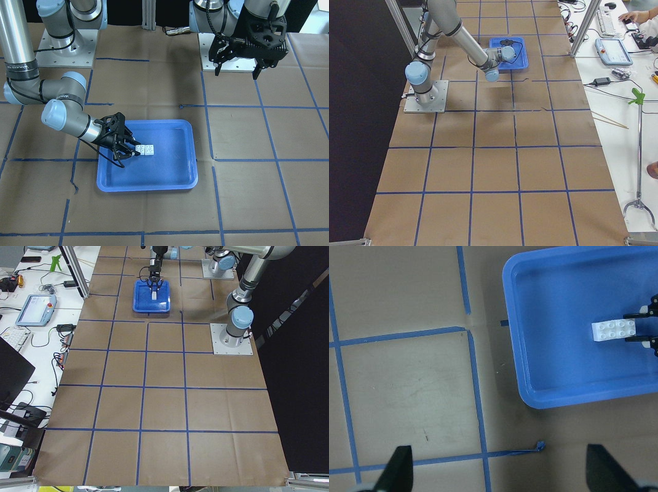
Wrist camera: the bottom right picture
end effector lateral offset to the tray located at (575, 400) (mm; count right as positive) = 152
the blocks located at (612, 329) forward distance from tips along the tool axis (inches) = 13.0
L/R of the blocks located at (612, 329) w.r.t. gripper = right
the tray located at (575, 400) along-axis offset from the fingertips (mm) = 319
